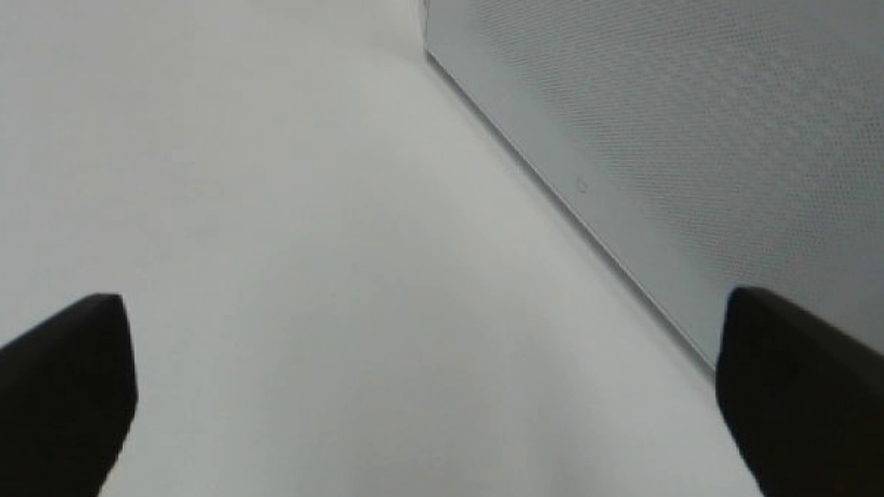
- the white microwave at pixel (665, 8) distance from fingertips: 9.6 inches.
